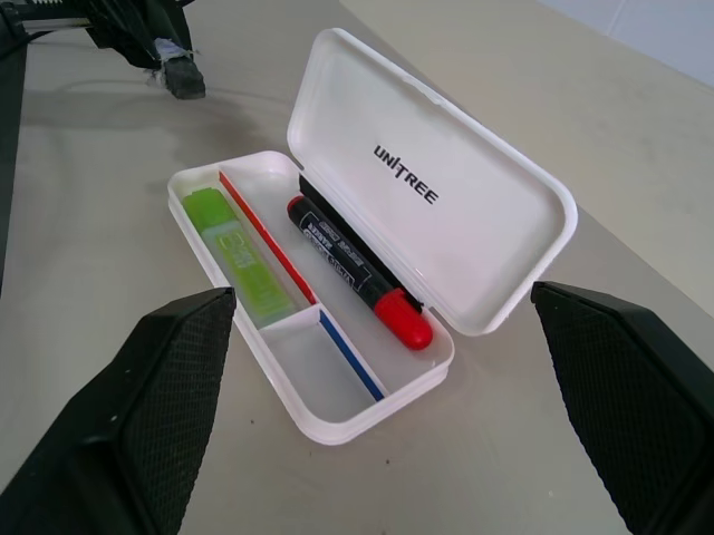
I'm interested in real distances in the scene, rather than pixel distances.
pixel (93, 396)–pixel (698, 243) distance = 385 millimeters.
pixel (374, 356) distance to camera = 218 millimeters.
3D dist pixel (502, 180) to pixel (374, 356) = 103 millimeters.
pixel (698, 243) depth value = 313 millimeters.
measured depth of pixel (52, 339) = 206 millimeters.
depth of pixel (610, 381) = 73 millimeters.
